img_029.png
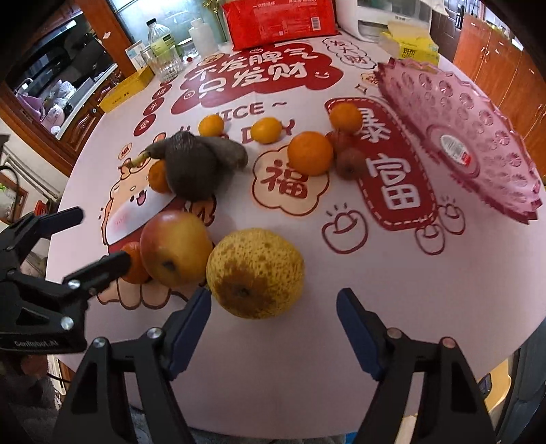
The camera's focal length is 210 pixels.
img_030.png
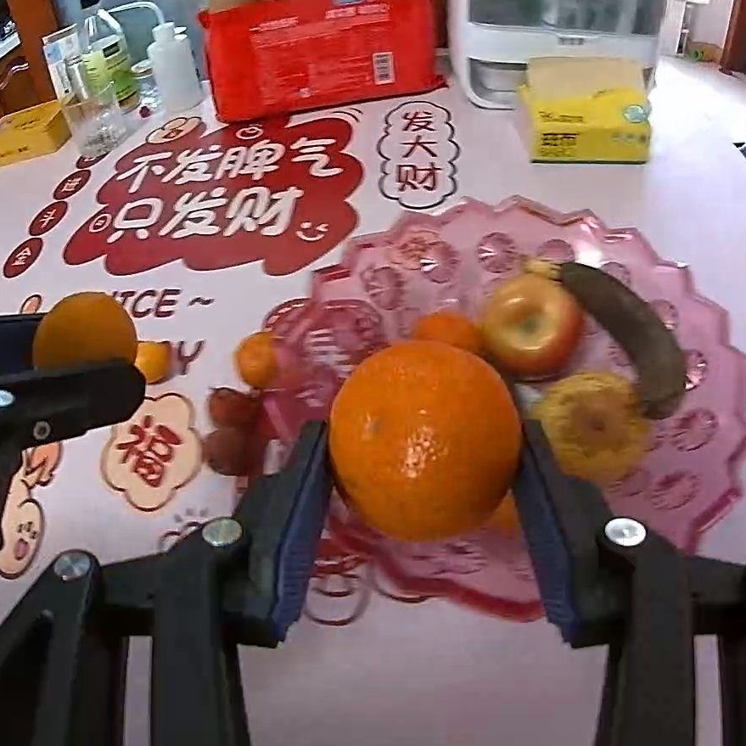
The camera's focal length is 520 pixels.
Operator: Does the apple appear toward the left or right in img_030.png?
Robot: right
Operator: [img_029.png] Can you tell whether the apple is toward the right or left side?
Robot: left
